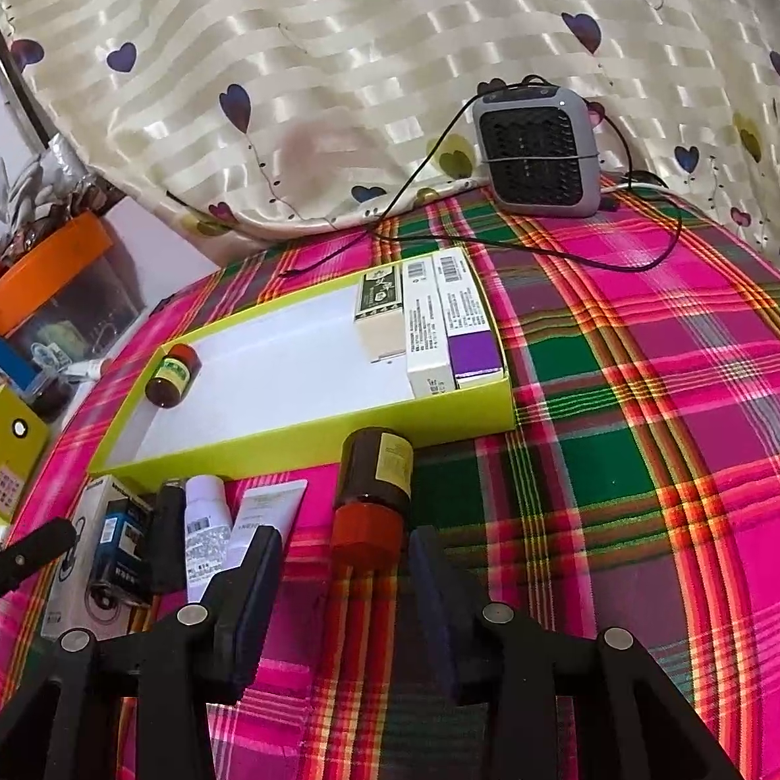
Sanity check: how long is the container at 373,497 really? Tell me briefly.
It's about 2.4 inches long.
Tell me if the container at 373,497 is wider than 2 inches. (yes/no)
no
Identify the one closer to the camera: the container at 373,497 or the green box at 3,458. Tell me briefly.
Going with the container.
